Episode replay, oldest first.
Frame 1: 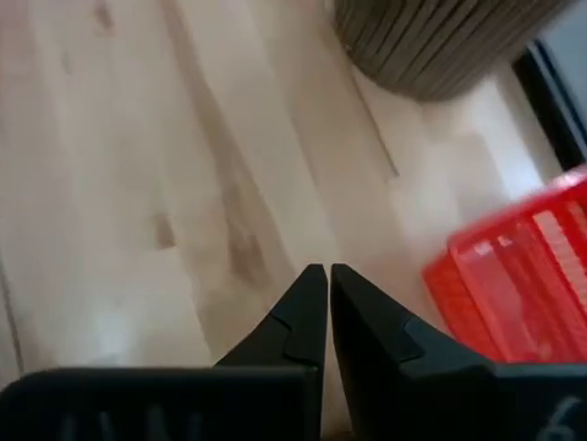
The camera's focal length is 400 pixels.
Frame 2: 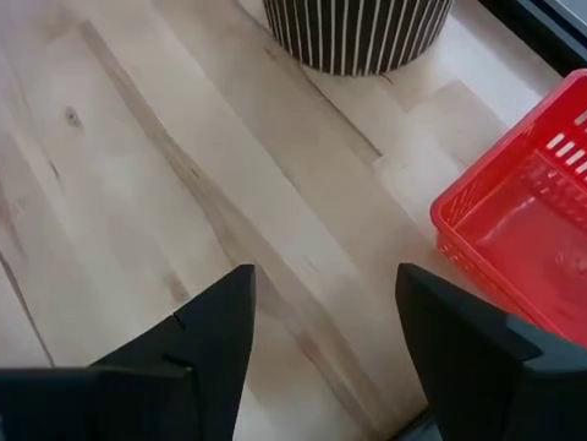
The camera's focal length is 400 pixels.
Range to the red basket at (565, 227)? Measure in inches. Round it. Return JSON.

{"result_in": 9}

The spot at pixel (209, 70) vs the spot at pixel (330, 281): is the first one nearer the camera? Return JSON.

{"result": false}

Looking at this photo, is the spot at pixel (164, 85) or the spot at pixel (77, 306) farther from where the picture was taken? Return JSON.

{"result": "spot at pixel (164, 85)"}

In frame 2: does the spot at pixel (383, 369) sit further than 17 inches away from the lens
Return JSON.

{"result": false}

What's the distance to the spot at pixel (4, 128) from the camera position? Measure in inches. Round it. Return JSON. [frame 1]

{"result_in": 9}

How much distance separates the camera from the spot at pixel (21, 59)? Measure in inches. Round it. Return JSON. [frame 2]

{"result_in": 12}

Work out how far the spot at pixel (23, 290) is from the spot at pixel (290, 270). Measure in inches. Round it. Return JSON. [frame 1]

{"result_in": 5}

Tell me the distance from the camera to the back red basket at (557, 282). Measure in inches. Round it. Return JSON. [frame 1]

{"result_in": 10}

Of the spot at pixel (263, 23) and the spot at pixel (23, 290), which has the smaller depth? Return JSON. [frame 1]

{"result": "spot at pixel (23, 290)"}

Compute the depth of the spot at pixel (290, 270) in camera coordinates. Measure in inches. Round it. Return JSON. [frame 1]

{"result_in": 9}

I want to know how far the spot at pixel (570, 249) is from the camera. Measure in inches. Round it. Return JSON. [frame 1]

{"result_in": 10}

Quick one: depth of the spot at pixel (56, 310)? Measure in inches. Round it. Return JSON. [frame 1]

{"result_in": 8}

